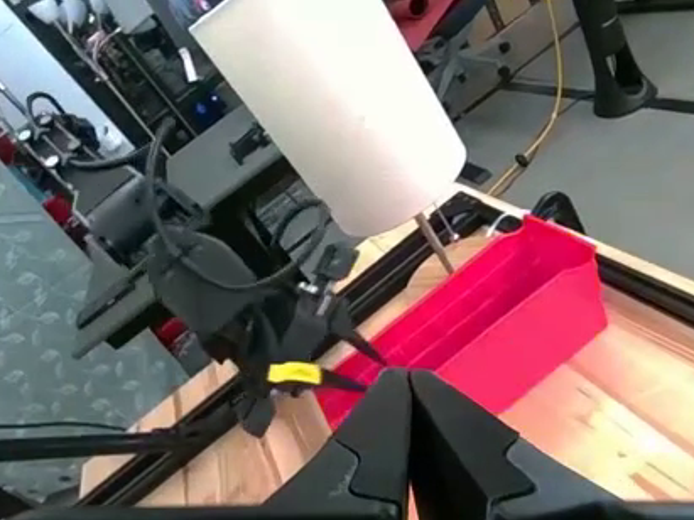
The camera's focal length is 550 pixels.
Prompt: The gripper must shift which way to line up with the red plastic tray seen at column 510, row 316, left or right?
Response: right

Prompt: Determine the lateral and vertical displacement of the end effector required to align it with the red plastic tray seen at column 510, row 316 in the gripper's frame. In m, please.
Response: right 0.113, then down 0.121

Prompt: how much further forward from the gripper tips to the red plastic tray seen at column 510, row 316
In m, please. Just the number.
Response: 0.340

